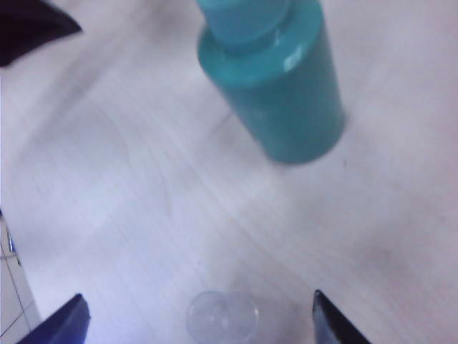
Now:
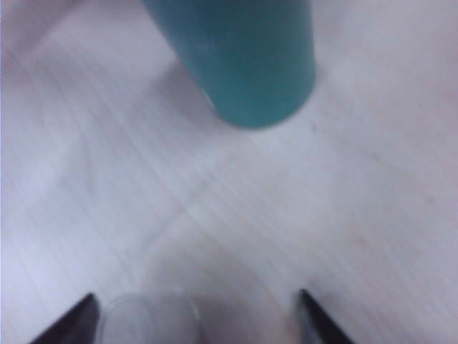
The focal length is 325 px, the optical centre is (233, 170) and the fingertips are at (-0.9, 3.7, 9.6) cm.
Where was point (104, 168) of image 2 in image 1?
[176, 194]
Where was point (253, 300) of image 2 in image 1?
[300, 299]
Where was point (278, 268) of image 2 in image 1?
[318, 273]
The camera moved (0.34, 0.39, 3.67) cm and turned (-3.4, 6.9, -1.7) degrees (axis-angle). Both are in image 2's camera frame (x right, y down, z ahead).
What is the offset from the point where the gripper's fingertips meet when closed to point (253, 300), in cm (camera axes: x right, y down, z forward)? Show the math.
Match in image 1: (300, 299)
Lens distortion: small
Without the rotation = (300, 299) rotated by (3.4, -6.9, 1.7) degrees = (256, 277)
Shift in y = 277 - 300 = -23 px
Pixels from centre = 277 - 170 = 107 px
Depth = (focal length * move down - pixels from centre * move ahead) / shift = (325 * 0.39 - 107 * 3.67) / (-23) = (126.75 - 392.69) / (-23) = -265.94 / (-23) = 11.6 cm
Right of the camera = (x - centre x) * depth / focal length = (253 - 233) * 11.6 / 325 = 0.7 cm
Down from the camera = (y - centre y) * depth / focal length = (300 - 170) * 11.6 / 325 = 4.6 cm
From the fingertips = (right, down, depth) - fingertips = (0.7, 4.6, 11.6) - (-0.9, 3.7, 9.6) = (1.6, 0.9, 2.0) cm
Would closing now pinch that exact spot? maybe
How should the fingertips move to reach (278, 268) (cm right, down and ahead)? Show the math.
Match in image 1: (318, 273)
Lens distortion: small
Without the rotation = (318, 273) rotated by (3.4, -6.9, 1.7) degrees = (274, 252)
Shift in y = 252 - 268 = -16 px
Pixels from centre = 252 - 170 = 82 px
Depth = (focal length * move down - pixels from centre * move ahead) / shift = (325 * 0.39 - 82 * 3.67) / (-16) = (126.75 - 300.94) / (-16) = -174.19 / (-16) = 10.9 cm
Right of the camera = (x - centre x) * depth / focal length = (278 - 233) * 10.9 / 325 = 1.5 cm
Down from the camera = (y - centre y) * depth / focal length = (268 - 170) * 10.9 / 325 = 3.3 cm
From the fingertips = (right, down, depth) - fingertips = (1.5, 3.3, 10.9) - (-0.9, 3.7, 9.6) = (2.4, -0.4, 1.3) cm
Would closing now pinch that exact spot? maybe
